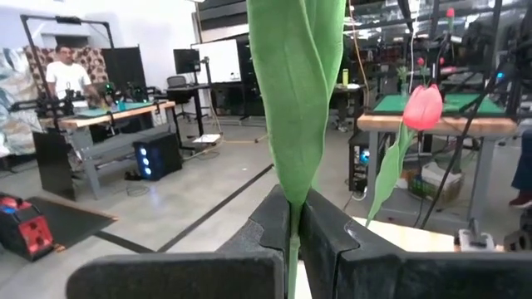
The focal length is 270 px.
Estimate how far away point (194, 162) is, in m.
3.753
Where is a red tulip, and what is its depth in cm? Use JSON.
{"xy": [424, 109], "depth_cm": 26.3}
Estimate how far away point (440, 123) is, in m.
1.475
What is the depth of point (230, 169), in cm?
341.5
